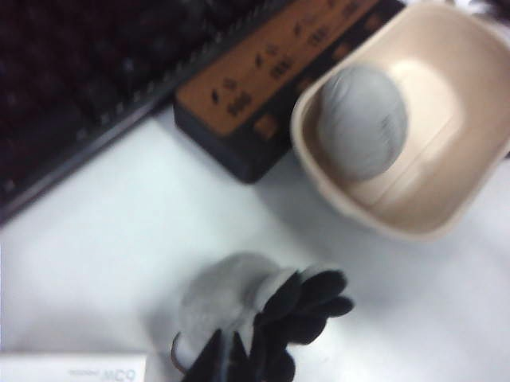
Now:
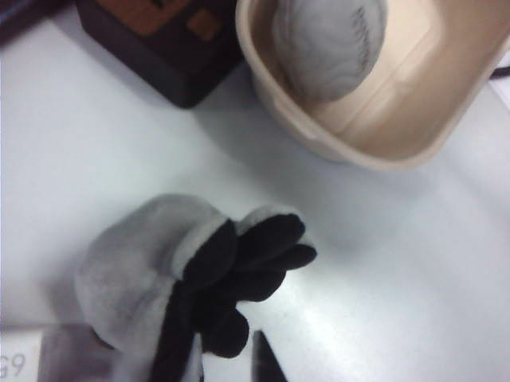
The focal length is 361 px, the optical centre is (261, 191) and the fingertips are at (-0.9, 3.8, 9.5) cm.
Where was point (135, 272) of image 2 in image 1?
[226, 305]
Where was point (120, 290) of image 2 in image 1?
[216, 318]
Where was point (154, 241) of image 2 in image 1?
[238, 284]
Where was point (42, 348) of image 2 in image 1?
[146, 367]
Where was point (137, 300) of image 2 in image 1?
[229, 326]
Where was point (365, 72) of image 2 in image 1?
[392, 159]
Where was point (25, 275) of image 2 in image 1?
[130, 311]
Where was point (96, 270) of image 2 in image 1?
[197, 303]
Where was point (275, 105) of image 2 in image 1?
[318, 188]
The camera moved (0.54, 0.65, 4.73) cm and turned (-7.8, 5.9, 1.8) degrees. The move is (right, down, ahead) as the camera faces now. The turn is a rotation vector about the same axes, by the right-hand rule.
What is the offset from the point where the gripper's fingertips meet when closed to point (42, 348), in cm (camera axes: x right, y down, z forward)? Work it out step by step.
In image 1: (146, 367)
Lens distortion: small
Corrected for the turn = (146, 367) rotated by (7.8, -5.9, -1.8) degrees = (116, 319)
Parallax in x = 116 - 42 = 74 px
Pixels from centre = 116 - 261 = -145 px
Depth = (focal length * move right - pixels from centre * move ahead) / parallax = (361 * 0.54 - (-145) * 4.73) / 74 = (194.94 - (-685.85)) / 74 = 880.79 / 74 = 11.9 cm
Right of the camera = (x - centre x) * depth / focal length = (42 - 261) * 11.9 / 361 = -7.2 cm
Down from the camera = (y - centre y) * depth / focal length = (348 - 191) * 11.9 / 361 = 5.2 cm
From the fingertips = (right, down, depth) - fingertips = (-7.2, 5.2, 11.9) - (-0.9, 3.8, 9.5) = (-6.3, 1.4, 2.4) cm
Between the fingers? no
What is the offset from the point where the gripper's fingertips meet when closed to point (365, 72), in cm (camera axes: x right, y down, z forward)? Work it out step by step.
In image 1: (392, 159)
Lens distortion: small
Corrected for the turn = (392, 159) rotated by (7.8, -5.9, -1.8) degrees = (352, 107)
Parallax in y = 107 - 72 = 35 px
Pixels from centre = 107 - 191 = -84 px
Depth = (focal length * move down - pixels from centre * move ahead) / parallax = (361 * 0.65 - (-84) * 4.73) / 35 = (234.65 - (-397.32)) / 35 = 631.97 / 35 = 18.1 cm
Right of the camera = (x - centre x) * depth / focal length = (365 - 261) * 18.1 / 361 = 5.2 cm
Down from the camera = (y - centre y) * depth / focal length = (72 - 191) * 18.1 / 361 = -6.0 cm
From the fingertips = (right, down, depth) - fingertips = (5.2, -6.0, 18.1) - (-0.9, 3.8, 9.5) = (6.1, -9.8, 8.6) cm
Between the fingers? no
